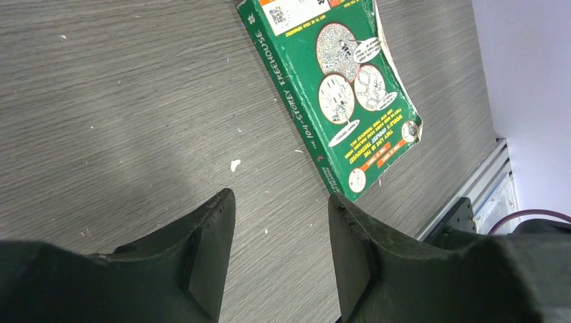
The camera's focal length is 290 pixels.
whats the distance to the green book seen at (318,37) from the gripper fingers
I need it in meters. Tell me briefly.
The distance separating the green book seen at (318,37) from the fingertips is 0.161 meters.
